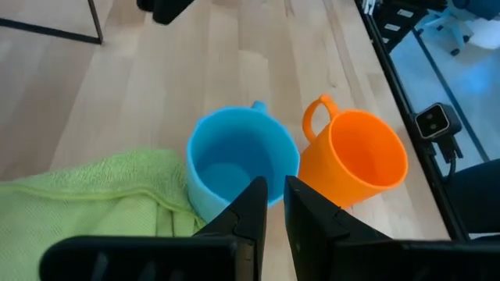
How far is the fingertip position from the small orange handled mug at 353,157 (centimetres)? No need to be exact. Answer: 22 centimetres
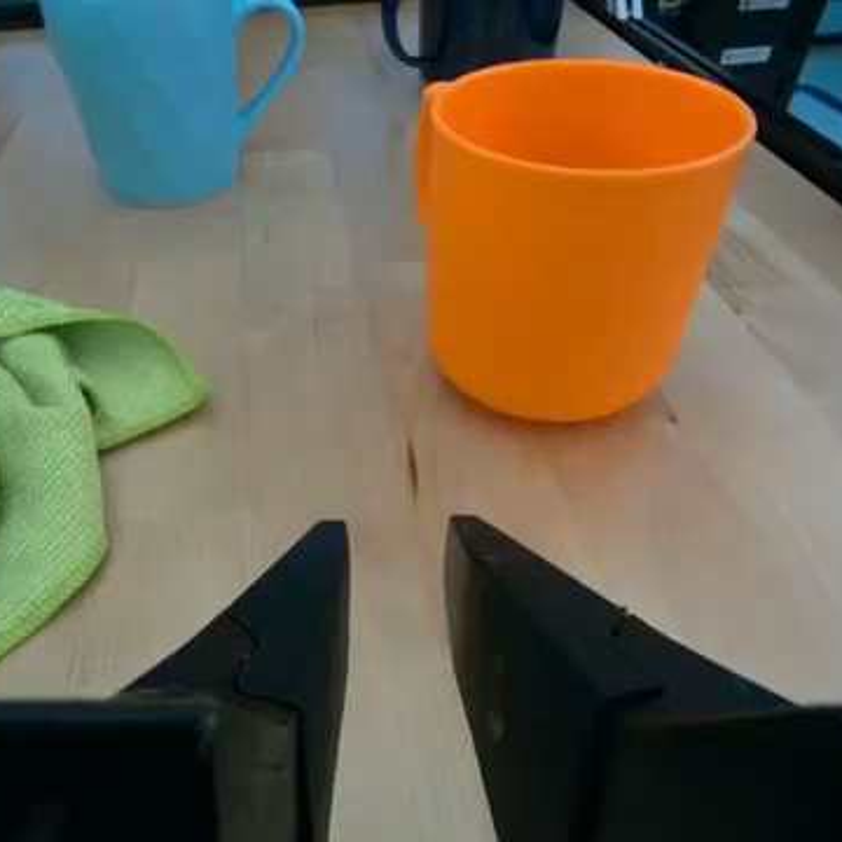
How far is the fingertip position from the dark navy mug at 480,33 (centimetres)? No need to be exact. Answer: 44 centimetres
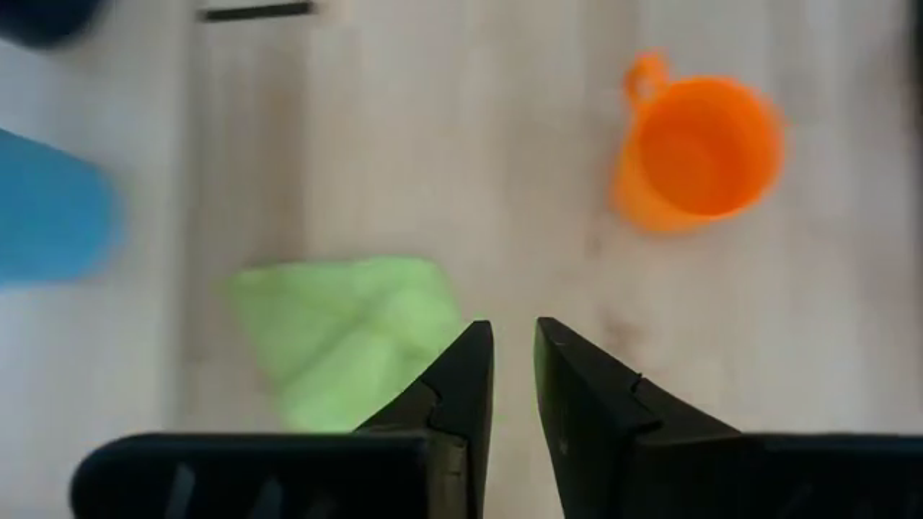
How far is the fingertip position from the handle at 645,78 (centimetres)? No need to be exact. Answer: 27 centimetres
